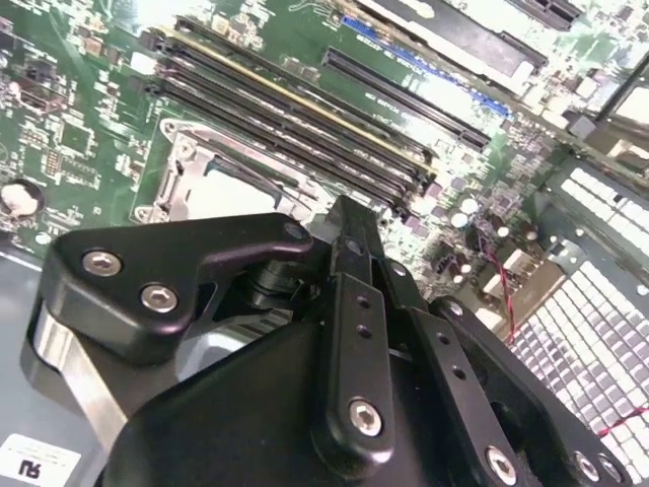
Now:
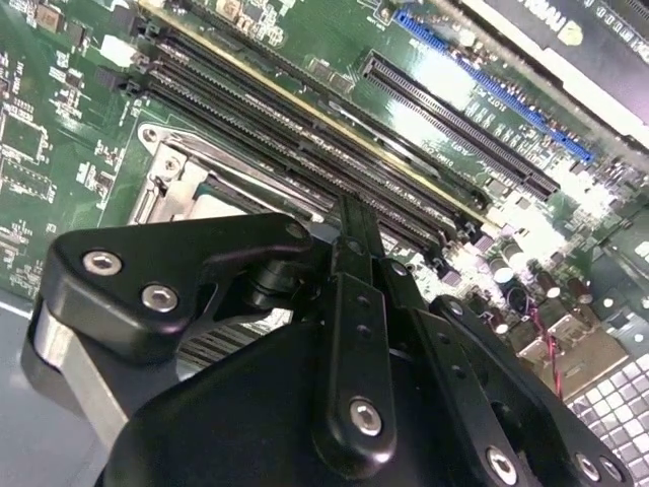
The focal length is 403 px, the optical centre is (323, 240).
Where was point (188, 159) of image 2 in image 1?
[198, 144]
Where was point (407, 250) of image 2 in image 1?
[379, 206]
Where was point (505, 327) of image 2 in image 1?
[469, 267]
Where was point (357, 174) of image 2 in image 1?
[330, 145]
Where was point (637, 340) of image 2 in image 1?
[572, 262]
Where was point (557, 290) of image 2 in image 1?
[506, 230]
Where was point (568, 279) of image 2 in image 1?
[519, 223]
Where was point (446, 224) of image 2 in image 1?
[406, 181]
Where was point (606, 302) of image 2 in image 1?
[552, 239]
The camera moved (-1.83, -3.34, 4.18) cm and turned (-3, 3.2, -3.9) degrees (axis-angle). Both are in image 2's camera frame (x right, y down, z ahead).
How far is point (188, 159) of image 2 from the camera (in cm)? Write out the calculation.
Same point in image 1: (198, 144)
Lens distortion: small
Without the rotation = (198, 144) rotated by (3, -3.2, 3.9) degrees = (179, 110)
Disparity in y = 110 - 159 = -49 px
Pixels from centre = 110 - 240 = -130 px
Depth = (focal length * move down - pixels from centre * move ahead) / disparity = (403 * (-3.34) - (-130) * 4.18) / (-49) = (-1346.02 - (-543.4)) / (-49) = -802.62 / (-49) = 16.4 cm
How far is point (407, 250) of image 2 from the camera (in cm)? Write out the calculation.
Same point in image 1: (379, 206)
Lens distortion: small
Without the rotation = (379, 206) rotated by (3, -3.2, 3.9) degrees = (359, 188)
Disparity in y = 188 - 250 = -62 px
Pixels from centre = 188 - 240 = -52 px
Depth = (focal length * move down - pixels from centre * move ahead) / disparity = (403 * (-3.34) - (-52) * 4.18) / (-62) = (-1346.02 - (-217.36)) / (-62) = -1128.66 / (-62) = 18.2 cm
